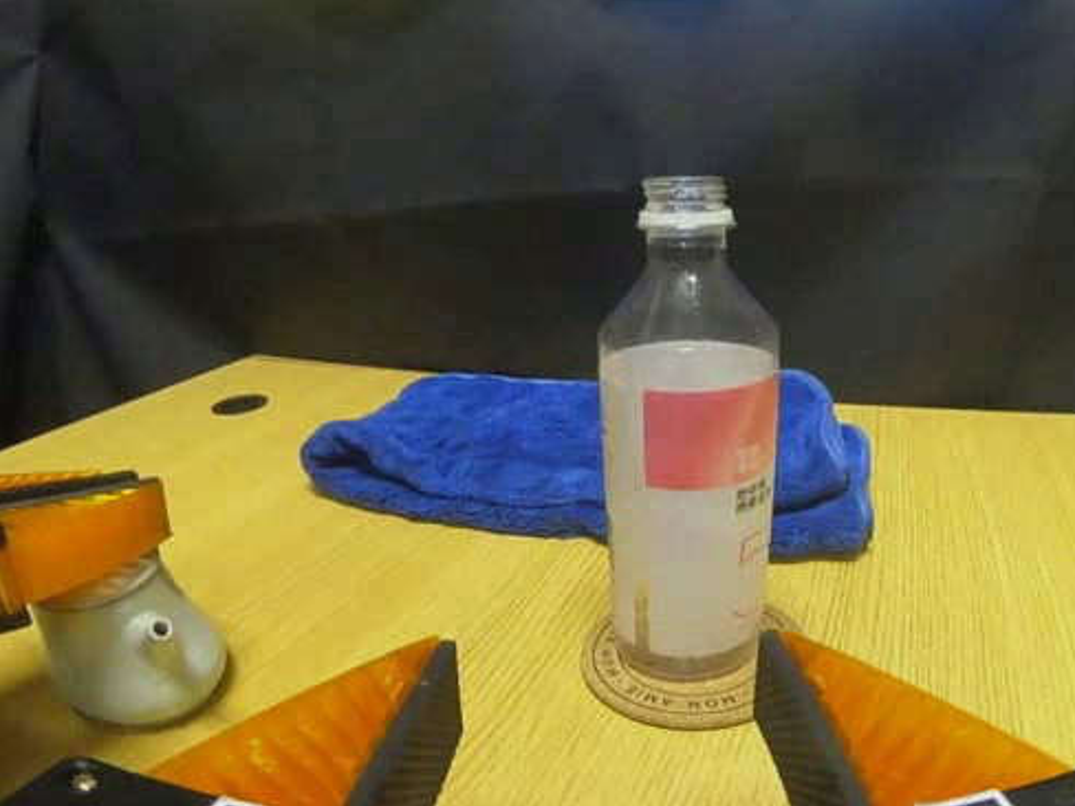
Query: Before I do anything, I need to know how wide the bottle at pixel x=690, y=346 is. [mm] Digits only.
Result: 50
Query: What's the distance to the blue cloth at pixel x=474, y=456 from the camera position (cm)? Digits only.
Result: 38
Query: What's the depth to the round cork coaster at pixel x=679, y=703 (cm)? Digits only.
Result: 21
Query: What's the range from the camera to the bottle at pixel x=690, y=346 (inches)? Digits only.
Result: 7
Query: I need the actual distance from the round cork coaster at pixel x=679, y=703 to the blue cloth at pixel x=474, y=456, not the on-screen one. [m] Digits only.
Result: 0.21
